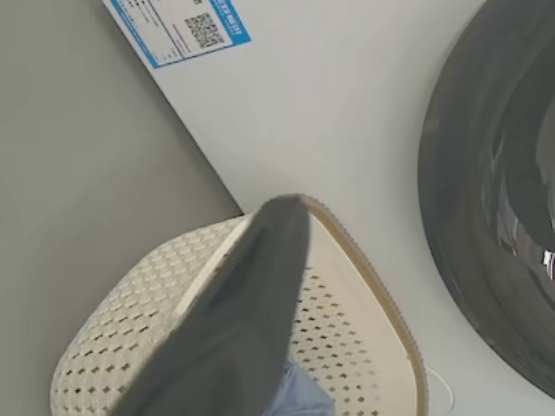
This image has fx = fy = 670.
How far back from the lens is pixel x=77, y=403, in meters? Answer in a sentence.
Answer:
From the lens, pixel x=77, y=403 is about 0.488 meters away.
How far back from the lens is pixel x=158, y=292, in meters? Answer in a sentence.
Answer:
From the lens, pixel x=158, y=292 is about 0.492 meters away.
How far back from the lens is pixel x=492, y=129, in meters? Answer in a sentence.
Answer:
From the lens, pixel x=492, y=129 is about 0.440 meters away.
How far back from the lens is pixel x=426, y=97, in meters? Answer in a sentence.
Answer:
From the lens, pixel x=426, y=97 is about 0.474 meters away.
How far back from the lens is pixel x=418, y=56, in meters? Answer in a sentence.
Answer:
From the lens, pixel x=418, y=56 is about 0.453 meters away.
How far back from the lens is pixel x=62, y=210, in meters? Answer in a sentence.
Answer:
From the lens, pixel x=62, y=210 is about 0.534 meters away.
